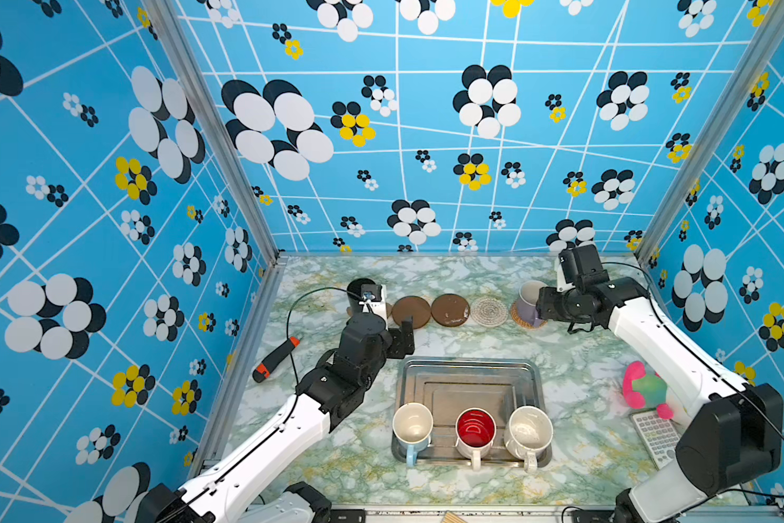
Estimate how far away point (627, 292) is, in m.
0.595
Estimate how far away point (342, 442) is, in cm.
86.9
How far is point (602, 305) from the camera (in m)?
0.602
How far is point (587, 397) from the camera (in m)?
0.929
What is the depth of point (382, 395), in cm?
93.7
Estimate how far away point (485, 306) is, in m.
1.098
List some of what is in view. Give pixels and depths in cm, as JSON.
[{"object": "red inside mug", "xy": [477, 428], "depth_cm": 86.4}, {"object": "white mug blue handle", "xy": [414, 422], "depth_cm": 87.1}, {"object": "scratched brown round coaster", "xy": [449, 310], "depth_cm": 108.4}, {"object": "white mug", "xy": [529, 431], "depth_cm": 86.5}]
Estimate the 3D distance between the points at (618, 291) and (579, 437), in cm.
42.8
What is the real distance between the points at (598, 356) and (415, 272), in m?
0.563
